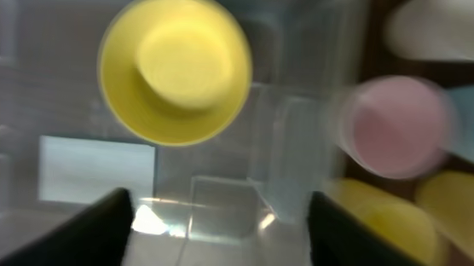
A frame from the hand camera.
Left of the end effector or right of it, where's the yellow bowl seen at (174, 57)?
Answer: left
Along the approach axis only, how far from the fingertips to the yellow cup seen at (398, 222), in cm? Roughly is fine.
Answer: approximately 10cm
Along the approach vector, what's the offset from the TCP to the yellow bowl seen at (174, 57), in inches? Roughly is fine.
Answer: approximately 7in
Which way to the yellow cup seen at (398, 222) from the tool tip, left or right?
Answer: right
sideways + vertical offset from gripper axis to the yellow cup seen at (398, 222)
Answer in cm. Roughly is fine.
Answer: 15cm to the right; 11cm down
